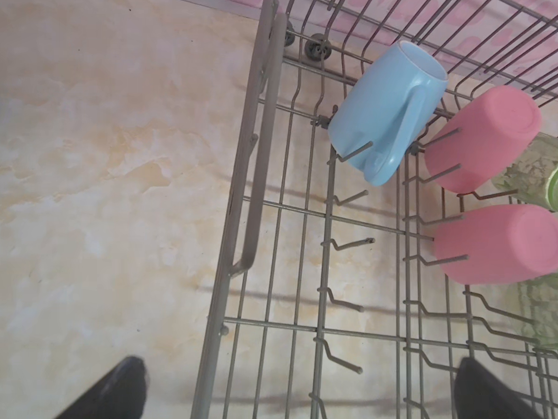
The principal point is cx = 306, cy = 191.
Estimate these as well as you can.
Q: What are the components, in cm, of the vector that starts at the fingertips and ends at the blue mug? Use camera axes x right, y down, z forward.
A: (8.0, -11.5, 19.1)
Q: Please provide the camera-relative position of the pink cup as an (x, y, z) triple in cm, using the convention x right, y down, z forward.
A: (18.5, -5.2, 30.4)
